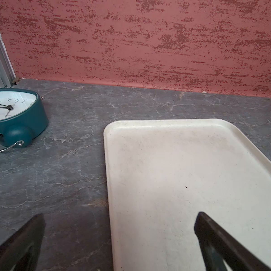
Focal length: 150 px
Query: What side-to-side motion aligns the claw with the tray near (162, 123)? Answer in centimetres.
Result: 8.9 centimetres to the right.
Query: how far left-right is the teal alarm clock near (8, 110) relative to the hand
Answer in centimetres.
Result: 16.6 centimetres to the left.
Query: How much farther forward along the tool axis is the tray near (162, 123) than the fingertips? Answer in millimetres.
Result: About 220 millimetres.
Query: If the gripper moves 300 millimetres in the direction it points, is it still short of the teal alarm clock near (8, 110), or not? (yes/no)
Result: No.
